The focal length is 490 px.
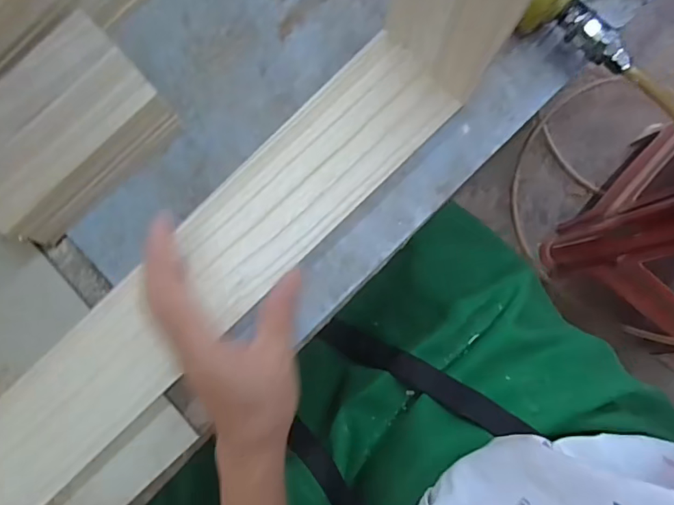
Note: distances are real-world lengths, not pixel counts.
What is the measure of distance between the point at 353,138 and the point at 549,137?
822 millimetres

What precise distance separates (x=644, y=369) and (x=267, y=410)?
1.047 meters

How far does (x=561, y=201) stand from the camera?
108.6 centimetres

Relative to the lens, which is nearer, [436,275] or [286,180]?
[286,180]

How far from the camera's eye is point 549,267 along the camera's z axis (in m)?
1.042

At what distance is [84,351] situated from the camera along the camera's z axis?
36.5cm

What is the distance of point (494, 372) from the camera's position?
0.425m

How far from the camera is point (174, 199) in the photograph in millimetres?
393

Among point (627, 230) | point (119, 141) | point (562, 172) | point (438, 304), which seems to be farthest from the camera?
point (562, 172)

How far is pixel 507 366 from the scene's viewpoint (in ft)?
1.395

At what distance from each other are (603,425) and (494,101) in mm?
268

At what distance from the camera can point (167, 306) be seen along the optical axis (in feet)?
0.885

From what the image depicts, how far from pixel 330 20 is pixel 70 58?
0.208 meters

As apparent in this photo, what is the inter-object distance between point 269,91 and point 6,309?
0.288 m

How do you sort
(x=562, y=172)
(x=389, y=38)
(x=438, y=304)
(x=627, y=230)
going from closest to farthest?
(x=389, y=38), (x=438, y=304), (x=627, y=230), (x=562, y=172)

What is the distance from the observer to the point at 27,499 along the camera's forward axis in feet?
1.156

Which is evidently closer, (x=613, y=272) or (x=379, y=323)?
(x=379, y=323)

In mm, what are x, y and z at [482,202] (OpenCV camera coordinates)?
(305, -101, 1095)

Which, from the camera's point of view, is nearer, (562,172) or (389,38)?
(389,38)

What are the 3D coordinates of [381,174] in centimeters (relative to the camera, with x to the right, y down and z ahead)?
(3.3, -6.0, 40.0)

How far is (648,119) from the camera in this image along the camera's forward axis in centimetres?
110.3

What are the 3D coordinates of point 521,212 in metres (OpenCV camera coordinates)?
(0.381, -0.077, 1.078)
